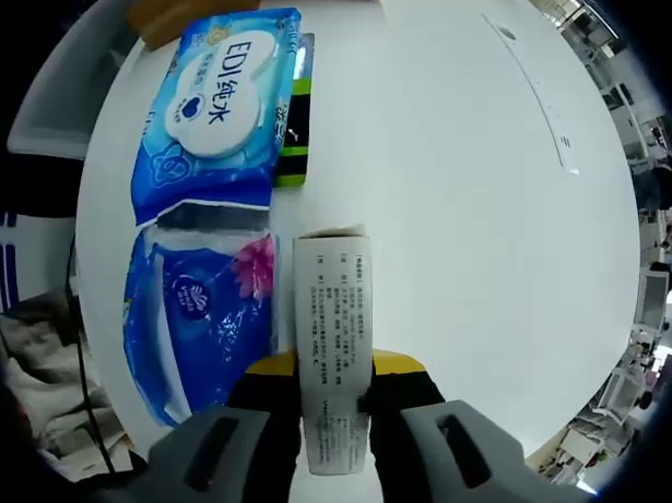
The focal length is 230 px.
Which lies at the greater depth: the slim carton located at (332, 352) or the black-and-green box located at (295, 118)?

The black-and-green box

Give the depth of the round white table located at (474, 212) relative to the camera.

14.5 cm

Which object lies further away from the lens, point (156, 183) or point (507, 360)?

Point (507, 360)

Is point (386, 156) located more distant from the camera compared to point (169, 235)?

Yep

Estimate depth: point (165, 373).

8.0 cm

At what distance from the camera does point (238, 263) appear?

9.7 cm

